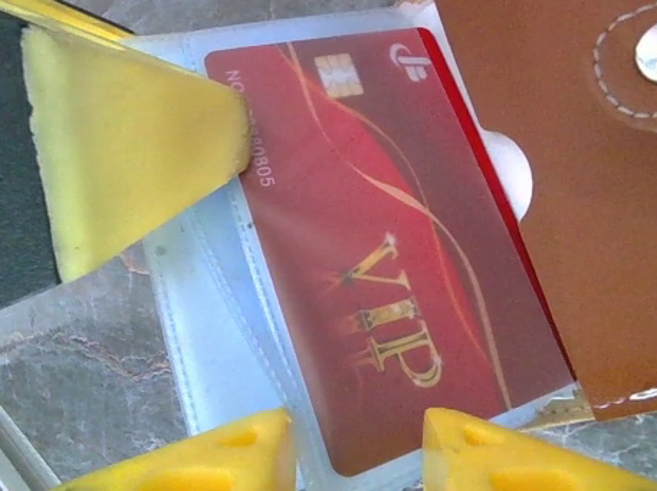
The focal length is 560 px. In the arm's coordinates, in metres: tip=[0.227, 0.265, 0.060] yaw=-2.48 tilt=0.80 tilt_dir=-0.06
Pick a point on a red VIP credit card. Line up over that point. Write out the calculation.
Red VIP credit card: at (413, 309)
Going straight down, the gripper lands at: (362, 436)
Error right in the picture: about 0.001 m
Error up in the picture: about 0.019 m
Picture right, in the arm's axes = (cos(yaw), sin(yaw)) = (cos(-2.48), sin(-2.48)) = (-0.789, -0.614)
Picture up, in the arm's axes = (-sin(yaw), cos(yaw)) = (0.614, -0.789)
Move = error right * picture right + error up * picture up = 0.001 * (-0.789, -0.614) + 0.019 * (0.614, -0.789) = (0.011, -0.016) m
Goal = tip + move = (0.227, 0.265) + (0.011, -0.016) = (0.238, 0.249) m
Distance to move = sqrt(0.011^2 + (-0.016)^2) = 0.019 m
Lined up before the move (within 0.02 m)? 0.019 < 0.02, so yes
